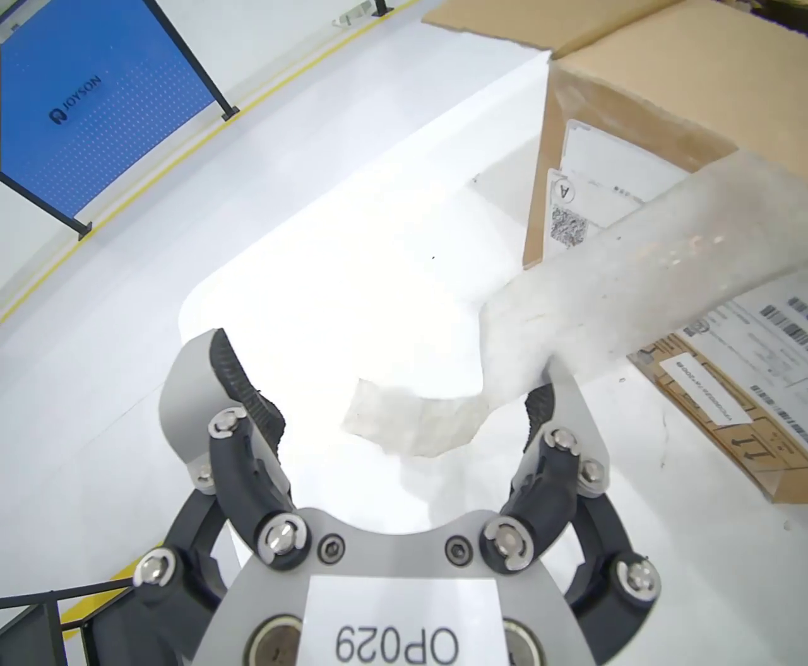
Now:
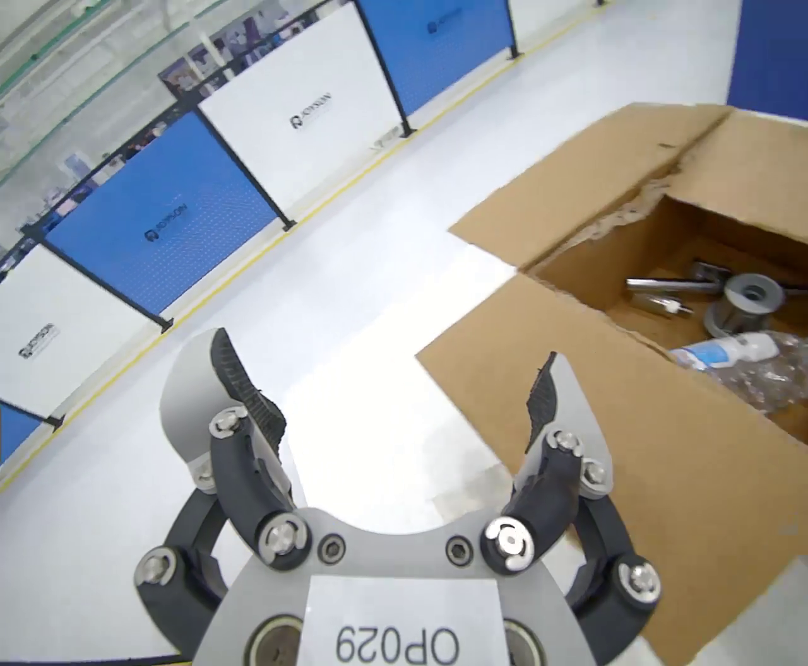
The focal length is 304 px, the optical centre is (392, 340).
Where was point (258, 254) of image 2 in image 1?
[193, 148]
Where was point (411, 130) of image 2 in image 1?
[387, 8]
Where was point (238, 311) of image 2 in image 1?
[168, 216]
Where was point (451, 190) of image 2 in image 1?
[428, 86]
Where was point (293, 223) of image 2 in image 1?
[235, 111]
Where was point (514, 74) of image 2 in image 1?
out of view
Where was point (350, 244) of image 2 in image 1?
[304, 142]
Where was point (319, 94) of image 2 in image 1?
out of view
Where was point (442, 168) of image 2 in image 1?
[419, 58]
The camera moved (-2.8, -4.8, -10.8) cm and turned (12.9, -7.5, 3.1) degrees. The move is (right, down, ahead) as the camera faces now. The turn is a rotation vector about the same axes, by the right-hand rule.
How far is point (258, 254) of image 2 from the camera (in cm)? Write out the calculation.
Match in image 1: (193, 148)
Lens distortion: too large to triangulate
Depth by eye ≈ 270.4 cm
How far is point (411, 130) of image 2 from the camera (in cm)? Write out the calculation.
Match in image 1: (387, 8)
Lens distortion: too large to triangulate
Depth by eye ≈ 281.2 cm
